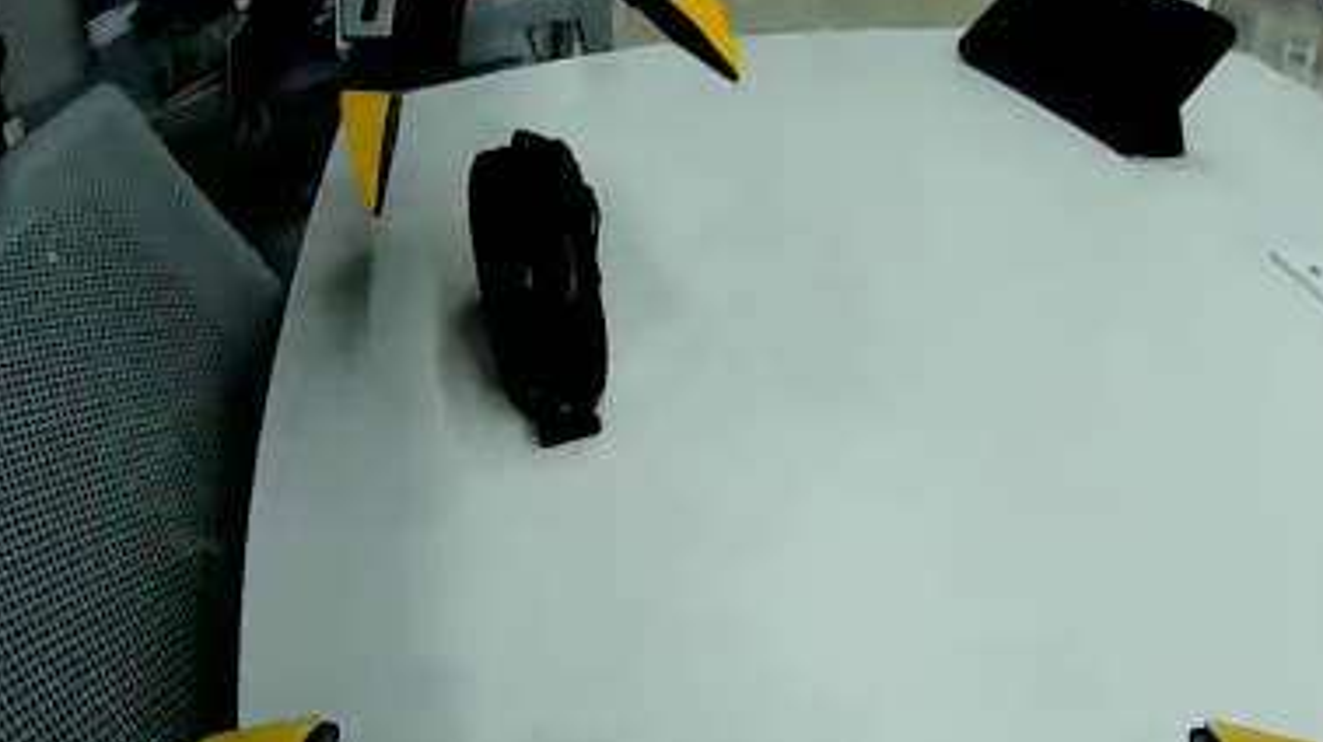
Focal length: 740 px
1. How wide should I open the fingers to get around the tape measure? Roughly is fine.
46 mm.
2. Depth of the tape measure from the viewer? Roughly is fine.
262 mm.
